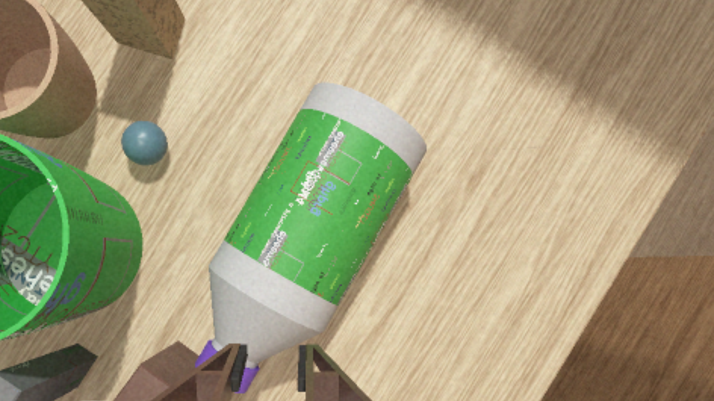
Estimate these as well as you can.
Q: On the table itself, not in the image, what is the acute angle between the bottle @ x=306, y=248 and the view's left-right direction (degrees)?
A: 60
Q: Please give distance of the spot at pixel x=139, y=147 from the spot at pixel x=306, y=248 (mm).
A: 115
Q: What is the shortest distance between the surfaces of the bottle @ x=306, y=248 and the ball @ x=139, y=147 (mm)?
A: 60
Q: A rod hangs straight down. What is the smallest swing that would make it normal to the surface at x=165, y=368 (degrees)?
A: 90
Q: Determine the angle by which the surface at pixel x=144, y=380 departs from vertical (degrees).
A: 88
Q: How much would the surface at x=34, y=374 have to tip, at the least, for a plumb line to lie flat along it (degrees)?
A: 0
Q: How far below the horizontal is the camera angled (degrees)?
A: 81
